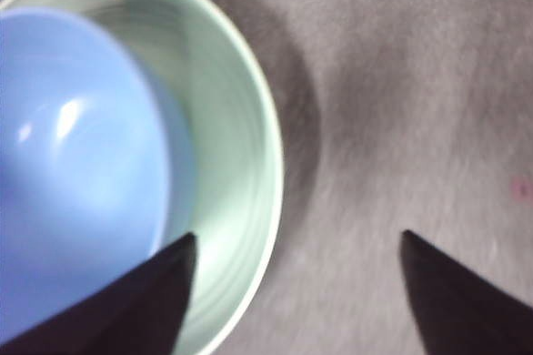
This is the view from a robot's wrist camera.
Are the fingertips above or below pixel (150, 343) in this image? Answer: above
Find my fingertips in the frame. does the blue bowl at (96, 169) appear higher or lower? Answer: higher
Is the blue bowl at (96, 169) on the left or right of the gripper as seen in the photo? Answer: left
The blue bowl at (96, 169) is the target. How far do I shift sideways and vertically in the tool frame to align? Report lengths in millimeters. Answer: left 110 mm, then down 21 mm
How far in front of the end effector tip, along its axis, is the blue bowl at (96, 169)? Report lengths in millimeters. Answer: 100 mm
